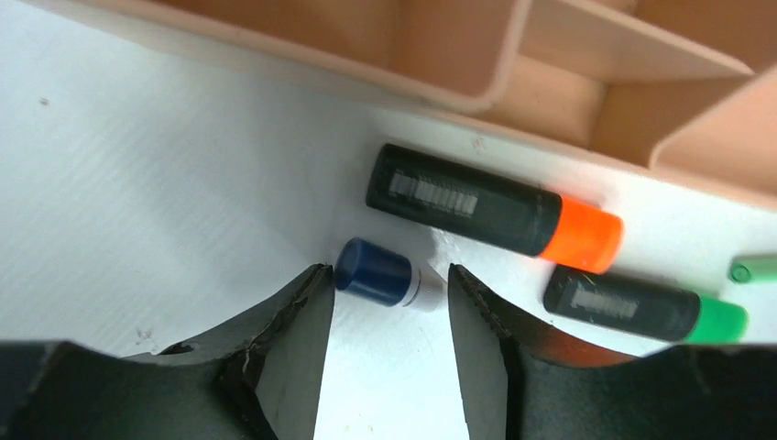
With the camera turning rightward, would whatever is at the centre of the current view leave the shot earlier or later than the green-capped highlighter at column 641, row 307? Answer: earlier
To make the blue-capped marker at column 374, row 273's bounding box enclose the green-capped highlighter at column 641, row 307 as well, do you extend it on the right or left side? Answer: right
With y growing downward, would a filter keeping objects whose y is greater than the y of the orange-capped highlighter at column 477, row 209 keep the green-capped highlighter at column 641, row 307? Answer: yes
